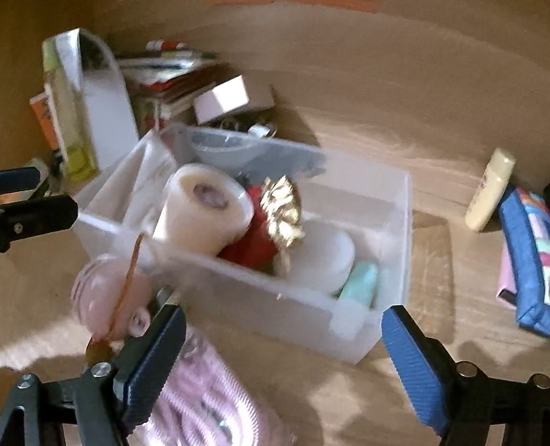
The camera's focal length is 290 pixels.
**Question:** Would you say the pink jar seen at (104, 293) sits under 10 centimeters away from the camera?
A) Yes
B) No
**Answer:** B

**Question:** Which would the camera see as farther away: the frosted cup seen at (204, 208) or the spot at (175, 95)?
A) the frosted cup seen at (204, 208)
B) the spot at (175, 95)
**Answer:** B

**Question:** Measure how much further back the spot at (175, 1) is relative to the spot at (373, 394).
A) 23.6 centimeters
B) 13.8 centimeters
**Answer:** B

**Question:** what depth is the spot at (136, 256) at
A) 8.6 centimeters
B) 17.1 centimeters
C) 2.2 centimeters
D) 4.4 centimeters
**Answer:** B

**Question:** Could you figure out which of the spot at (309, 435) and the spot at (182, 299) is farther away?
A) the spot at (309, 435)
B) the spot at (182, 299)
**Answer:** B

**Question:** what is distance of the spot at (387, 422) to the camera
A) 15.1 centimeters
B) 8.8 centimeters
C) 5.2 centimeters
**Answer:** A

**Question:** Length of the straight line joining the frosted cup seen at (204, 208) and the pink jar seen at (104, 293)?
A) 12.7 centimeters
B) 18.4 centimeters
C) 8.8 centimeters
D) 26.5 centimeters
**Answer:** C

